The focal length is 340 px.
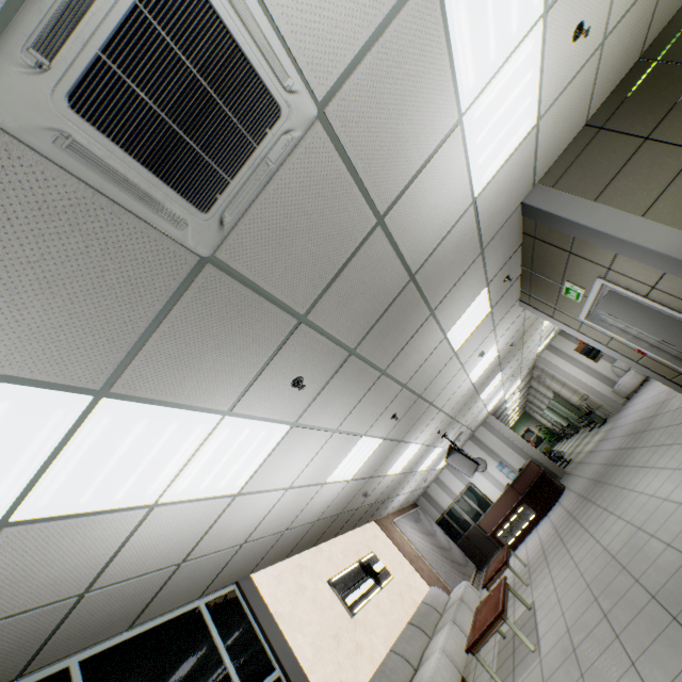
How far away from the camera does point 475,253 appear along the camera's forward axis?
4.27 meters

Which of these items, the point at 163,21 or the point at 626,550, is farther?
the point at 626,550

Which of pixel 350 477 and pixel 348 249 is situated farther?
pixel 350 477

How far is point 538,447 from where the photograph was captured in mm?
28703

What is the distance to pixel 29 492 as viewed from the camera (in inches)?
79.7

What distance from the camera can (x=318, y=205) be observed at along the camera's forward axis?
2.22m

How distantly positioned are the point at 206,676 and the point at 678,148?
8.05 m

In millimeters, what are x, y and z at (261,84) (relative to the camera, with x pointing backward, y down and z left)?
(-1549, -1164, 361)

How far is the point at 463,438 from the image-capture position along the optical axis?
13281mm

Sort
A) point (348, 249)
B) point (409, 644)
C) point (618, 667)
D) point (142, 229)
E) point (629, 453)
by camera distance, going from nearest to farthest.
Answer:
point (142, 229) → point (348, 249) → point (618, 667) → point (409, 644) → point (629, 453)

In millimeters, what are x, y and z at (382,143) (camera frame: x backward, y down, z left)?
(-2279, -1321, -274)

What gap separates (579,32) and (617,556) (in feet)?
19.1

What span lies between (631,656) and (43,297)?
16.0ft

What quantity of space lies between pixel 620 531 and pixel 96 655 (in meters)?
6.65

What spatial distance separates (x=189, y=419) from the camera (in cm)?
255

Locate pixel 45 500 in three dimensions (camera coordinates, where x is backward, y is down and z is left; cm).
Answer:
(-211, 99, 183)

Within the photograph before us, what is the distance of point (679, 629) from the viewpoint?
262cm

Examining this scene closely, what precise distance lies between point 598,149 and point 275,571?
7.91 meters

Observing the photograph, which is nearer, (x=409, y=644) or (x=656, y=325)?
(x=656, y=325)

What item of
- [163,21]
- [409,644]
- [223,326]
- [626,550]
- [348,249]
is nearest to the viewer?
[163,21]

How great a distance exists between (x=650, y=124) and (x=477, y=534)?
13.6 metres

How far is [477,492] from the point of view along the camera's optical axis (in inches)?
531

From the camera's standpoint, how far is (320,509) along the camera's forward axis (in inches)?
239
